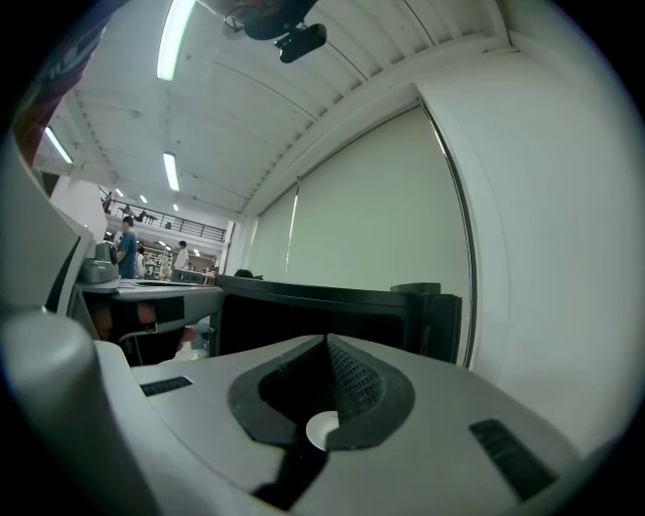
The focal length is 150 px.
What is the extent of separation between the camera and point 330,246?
1432 mm

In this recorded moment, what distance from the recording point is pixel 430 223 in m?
0.806

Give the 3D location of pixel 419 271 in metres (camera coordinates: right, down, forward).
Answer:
(0.559, 0.083, 0.816)

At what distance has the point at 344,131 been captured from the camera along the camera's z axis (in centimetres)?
138.6

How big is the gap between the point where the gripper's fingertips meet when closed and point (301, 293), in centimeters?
14.0

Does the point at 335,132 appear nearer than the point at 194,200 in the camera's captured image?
Yes

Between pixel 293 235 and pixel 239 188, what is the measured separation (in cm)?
212.9

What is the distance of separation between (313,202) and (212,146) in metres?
1.966

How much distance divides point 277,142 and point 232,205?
7.674 feet

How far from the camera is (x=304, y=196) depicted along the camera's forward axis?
6.493 feet

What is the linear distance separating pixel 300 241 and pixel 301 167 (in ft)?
3.648

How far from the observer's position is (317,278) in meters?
1.478

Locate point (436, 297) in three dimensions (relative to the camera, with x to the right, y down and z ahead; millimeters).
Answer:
(145, 52, 169)

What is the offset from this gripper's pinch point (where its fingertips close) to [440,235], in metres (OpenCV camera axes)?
(0.673, -0.182, 0.644)

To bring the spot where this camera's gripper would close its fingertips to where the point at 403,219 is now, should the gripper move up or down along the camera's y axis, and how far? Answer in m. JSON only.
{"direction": "up", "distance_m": 0.313}

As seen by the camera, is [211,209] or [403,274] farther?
[211,209]

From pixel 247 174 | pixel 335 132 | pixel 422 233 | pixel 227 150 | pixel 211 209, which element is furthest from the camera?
pixel 211 209

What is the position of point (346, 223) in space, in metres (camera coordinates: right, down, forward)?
(0.186, -0.309, 1.337)

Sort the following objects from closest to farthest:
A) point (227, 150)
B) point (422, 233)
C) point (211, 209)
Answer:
point (422, 233) → point (227, 150) → point (211, 209)

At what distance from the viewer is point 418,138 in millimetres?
902

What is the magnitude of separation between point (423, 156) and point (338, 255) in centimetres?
104.5

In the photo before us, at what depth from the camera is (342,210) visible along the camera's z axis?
140.2cm

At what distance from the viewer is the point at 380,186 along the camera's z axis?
1126mm

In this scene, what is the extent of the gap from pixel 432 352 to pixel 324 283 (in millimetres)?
1273

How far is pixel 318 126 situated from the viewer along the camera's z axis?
1512mm

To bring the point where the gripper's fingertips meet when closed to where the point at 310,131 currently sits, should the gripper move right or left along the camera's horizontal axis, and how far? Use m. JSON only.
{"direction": "left", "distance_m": 0.180}
